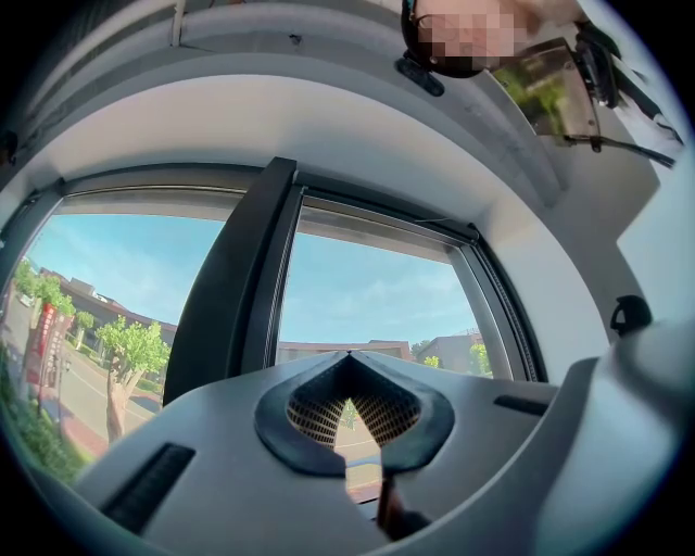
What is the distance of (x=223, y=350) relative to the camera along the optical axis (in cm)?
14.6

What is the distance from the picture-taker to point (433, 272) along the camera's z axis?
695 mm

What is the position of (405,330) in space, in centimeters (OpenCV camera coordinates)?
(20.3, 19.4, 53.8)

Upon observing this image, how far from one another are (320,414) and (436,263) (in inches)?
31.12

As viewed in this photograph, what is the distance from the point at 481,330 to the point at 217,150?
4.149 ft

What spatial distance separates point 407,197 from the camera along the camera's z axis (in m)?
0.595

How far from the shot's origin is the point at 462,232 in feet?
2.023

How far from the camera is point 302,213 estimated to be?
0.513 m

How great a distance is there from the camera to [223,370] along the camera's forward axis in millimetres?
135

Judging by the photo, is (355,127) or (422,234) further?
(422,234)

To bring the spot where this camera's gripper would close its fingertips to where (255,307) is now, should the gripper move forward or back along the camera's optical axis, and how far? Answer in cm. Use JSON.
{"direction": "forward", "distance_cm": 10.3}

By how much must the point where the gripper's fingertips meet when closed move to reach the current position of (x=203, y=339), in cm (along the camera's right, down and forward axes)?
(-17.0, 1.9, 3.3)

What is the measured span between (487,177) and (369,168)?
0.499m

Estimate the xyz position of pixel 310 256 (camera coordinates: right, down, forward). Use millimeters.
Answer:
(-118, -58, 508)

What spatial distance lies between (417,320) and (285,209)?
0.562m

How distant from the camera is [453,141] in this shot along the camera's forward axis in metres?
0.402

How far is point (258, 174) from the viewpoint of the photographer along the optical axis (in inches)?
17.53

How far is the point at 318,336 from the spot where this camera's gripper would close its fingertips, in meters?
0.353

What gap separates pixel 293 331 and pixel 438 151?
2.390 ft

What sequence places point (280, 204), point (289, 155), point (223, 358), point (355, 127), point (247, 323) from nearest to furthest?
1. point (223, 358)
2. point (247, 323)
3. point (280, 204)
4. point (355, 127)
5. point (289, 155)

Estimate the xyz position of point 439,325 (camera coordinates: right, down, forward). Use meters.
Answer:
(0.372, 0.203, 0.598)

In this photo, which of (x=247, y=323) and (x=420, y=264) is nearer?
(x=247, y=323)

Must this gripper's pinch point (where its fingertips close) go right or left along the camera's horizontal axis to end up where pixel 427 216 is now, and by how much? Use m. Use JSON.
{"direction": "right", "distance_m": 0.291}

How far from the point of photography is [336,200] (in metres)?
0.449

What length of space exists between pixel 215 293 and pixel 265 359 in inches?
4.20

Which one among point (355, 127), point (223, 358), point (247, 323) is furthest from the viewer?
point (355, 127)

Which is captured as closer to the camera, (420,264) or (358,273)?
(358,273)
